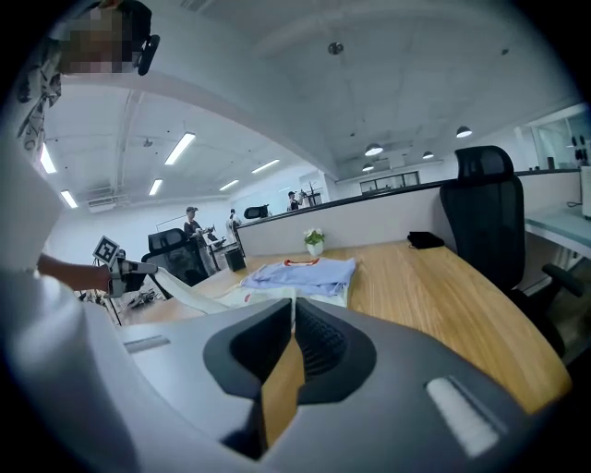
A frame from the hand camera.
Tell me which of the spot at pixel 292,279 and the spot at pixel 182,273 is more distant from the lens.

spot at pixel 182,273

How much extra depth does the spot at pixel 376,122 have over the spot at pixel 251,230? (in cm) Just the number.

253.1

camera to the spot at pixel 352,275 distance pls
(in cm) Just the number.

44.5

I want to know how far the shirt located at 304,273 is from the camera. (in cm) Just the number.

52.7

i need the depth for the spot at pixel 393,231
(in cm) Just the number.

63.3

